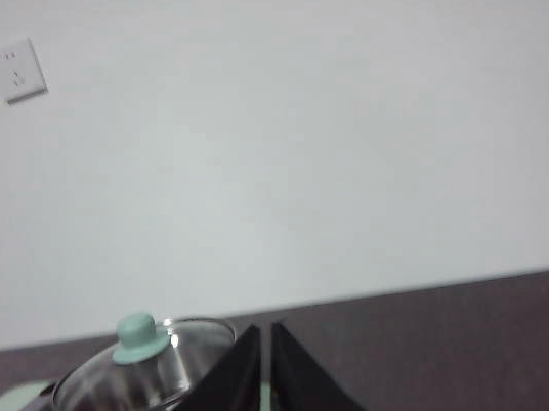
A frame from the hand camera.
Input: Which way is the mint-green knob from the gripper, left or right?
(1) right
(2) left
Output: (2)
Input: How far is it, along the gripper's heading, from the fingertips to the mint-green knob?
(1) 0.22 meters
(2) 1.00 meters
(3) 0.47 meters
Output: (1)
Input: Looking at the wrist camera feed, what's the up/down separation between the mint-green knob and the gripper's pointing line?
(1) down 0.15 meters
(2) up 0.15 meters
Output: (1)
